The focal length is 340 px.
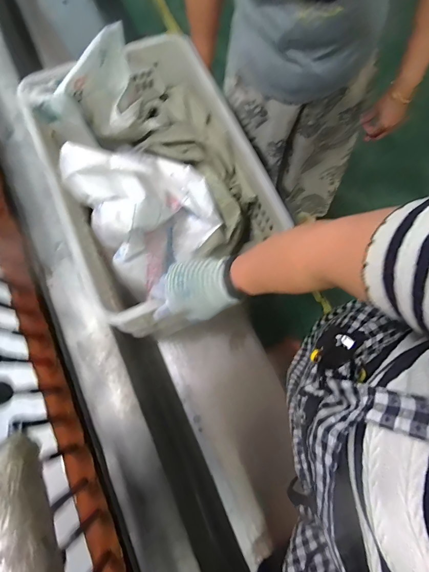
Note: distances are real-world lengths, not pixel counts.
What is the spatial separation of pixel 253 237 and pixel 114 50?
438 millimetres

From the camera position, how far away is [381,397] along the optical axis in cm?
24.7

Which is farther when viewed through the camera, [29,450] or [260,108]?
[260,108]

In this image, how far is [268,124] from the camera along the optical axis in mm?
936

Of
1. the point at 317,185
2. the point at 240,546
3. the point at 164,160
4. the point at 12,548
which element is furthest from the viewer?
the point at 317,185

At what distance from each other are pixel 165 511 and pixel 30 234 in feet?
1.946

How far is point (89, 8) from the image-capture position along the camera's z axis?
53.19 inches

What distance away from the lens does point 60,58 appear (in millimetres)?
1183

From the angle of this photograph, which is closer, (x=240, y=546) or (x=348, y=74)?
(x=240, y=546)

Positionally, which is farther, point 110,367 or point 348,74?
point 348,74

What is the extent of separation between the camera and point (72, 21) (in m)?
1.360

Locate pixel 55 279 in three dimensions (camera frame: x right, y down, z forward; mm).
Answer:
(-326, -13, 696)

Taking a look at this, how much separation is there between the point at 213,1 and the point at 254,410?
3.160ft

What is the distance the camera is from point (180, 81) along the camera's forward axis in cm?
76.7

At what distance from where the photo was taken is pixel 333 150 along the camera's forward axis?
115.3 cm

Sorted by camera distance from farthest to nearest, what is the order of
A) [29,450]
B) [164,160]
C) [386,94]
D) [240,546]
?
[386,94]
[240,546]
[164,160]
[29,450]

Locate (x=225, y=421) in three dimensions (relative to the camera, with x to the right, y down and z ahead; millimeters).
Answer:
(26, 316, 792)

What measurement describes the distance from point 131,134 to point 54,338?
465mm

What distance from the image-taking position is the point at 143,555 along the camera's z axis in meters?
0.551

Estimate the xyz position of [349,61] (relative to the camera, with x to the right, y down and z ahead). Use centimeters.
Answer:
(32.6, -54.3, 82.3)

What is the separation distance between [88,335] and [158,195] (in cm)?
30.3

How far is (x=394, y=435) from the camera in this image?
0.737 feet

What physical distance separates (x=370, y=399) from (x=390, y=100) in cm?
85.8
